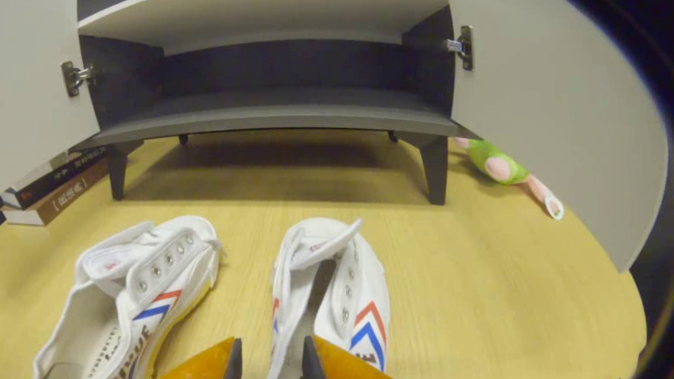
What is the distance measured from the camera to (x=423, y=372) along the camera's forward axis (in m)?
0.159

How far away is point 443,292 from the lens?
0.761 ft

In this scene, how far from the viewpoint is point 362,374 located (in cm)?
9.3

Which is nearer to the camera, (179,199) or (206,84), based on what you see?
(179,199)

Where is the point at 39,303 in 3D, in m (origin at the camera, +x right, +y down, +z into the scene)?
(-0.304, 0.124, 0.138)

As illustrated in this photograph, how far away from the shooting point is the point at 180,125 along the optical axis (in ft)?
0.850

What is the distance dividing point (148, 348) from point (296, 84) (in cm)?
50.6

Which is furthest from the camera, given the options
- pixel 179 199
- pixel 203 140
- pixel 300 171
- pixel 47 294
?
pixel 203 140

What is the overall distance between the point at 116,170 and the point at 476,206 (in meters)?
0.518

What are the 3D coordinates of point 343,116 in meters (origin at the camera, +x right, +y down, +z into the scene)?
(0.009, -0.084, 0.274)

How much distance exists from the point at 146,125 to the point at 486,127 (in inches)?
14.26

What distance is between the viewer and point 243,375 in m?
0.144

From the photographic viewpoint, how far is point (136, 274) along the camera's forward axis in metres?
0.127

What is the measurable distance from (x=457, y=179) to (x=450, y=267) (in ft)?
0.765

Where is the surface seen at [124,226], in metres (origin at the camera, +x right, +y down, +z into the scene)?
(-0.265, 0.044, 0.274)

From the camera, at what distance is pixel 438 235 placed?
30.7 cm

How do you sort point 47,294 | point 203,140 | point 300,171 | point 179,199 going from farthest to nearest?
point 203,140, point 300,171, point 179,199, point 47,294

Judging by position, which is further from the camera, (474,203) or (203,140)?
(203,140)

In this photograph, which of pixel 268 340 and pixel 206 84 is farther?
pixel 206 84

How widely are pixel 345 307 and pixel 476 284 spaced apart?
16.4cm

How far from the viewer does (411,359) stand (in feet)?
0.554

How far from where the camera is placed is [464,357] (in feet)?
0.556

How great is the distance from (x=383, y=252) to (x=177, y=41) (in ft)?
1.793
